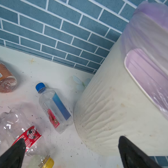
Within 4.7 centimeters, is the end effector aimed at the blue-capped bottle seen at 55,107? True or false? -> false
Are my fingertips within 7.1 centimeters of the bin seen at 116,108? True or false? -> false
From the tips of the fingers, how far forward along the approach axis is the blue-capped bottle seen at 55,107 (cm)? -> 16.3 centimeters
